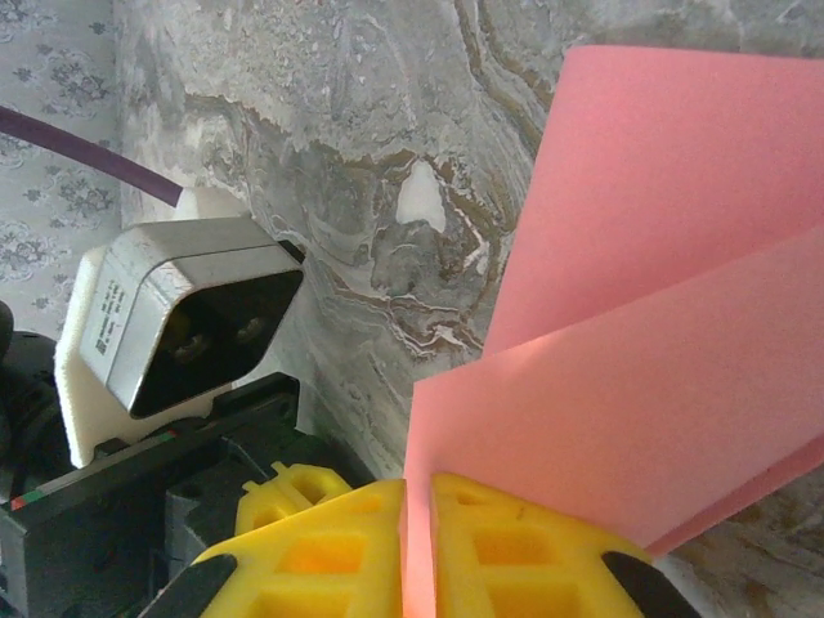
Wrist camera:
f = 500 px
The paper @ (641, 395) sits 5 cm from the gripper's fingertips.
